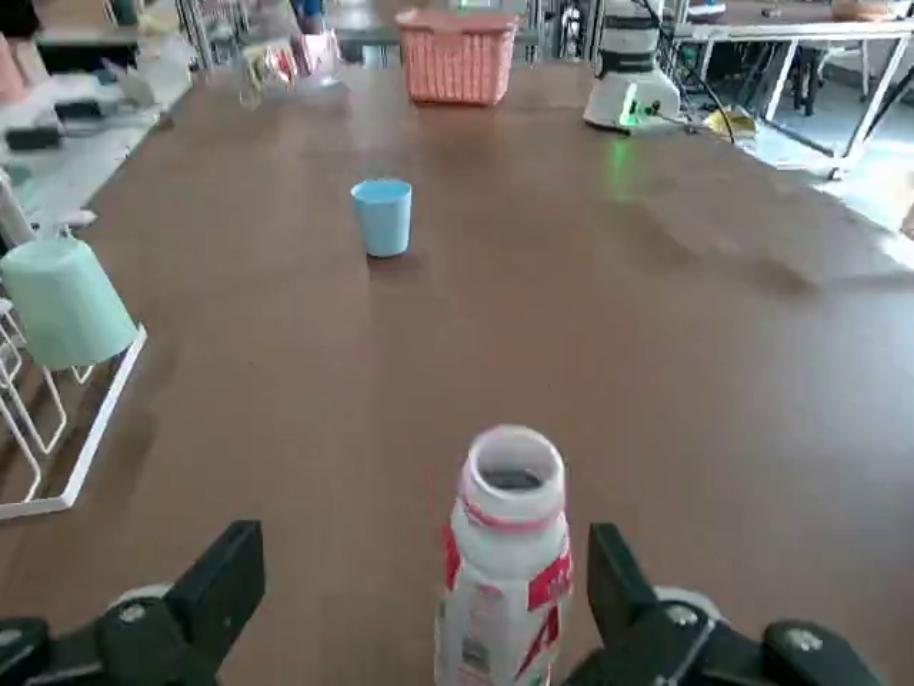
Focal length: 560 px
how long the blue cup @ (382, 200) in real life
10.2 cm.

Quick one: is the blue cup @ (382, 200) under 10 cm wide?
Yes.

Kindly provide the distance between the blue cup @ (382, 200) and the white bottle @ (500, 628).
54.9 cm.

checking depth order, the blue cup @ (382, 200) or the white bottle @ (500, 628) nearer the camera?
The white bottle.

